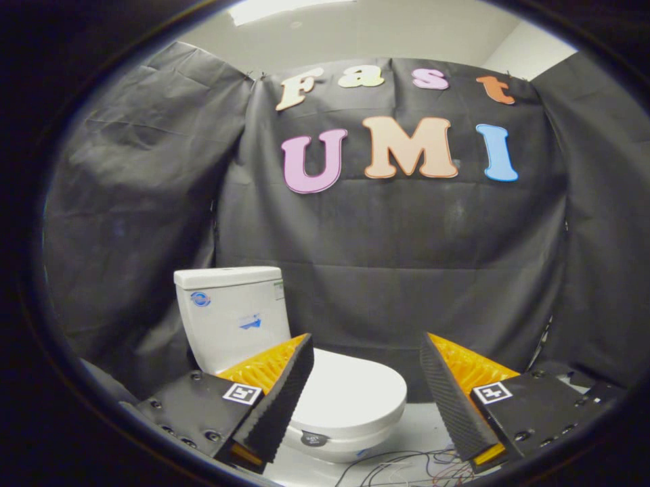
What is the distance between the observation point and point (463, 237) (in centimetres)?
68.3

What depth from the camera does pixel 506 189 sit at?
0.62 m

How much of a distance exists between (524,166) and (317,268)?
3.276 feet

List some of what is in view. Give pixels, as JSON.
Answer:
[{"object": "closed lid", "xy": [347, 389]}]

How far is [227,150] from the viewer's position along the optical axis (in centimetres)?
100.7

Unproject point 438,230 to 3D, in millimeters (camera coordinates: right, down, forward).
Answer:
(398, -55, 712)

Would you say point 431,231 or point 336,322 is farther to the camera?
point 336,322

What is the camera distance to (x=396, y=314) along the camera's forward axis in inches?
29.62

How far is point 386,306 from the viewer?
76.8 centimetres

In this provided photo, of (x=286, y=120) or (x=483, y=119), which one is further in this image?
(x=286, y=120)

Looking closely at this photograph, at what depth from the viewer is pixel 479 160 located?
0.65m

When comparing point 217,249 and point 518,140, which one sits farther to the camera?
point 217,249

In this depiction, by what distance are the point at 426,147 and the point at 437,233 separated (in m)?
0.38

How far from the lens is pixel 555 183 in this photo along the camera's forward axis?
1.731ft

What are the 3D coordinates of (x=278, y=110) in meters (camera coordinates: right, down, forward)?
(-0.299, -0.815, 0.981)

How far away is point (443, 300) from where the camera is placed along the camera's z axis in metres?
0.70

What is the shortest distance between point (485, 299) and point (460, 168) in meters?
0.59

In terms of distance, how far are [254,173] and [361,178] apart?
1.803 feet
